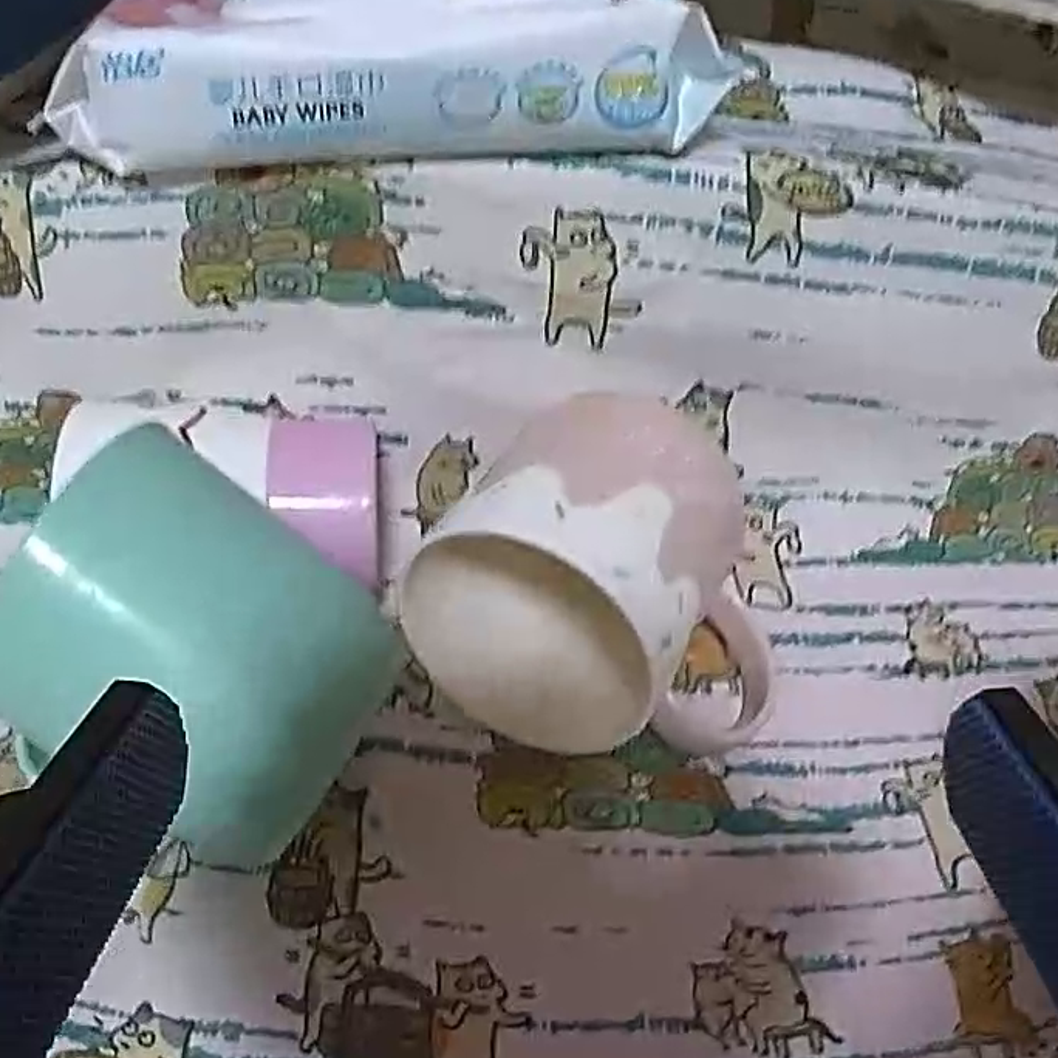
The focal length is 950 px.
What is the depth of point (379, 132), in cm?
27.9
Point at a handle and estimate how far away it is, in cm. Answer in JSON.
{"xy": [704, 740], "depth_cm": 28.3}
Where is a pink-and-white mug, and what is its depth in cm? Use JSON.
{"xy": [627, 565], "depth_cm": 24.7}
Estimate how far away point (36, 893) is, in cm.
7.2
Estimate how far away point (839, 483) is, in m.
0.377
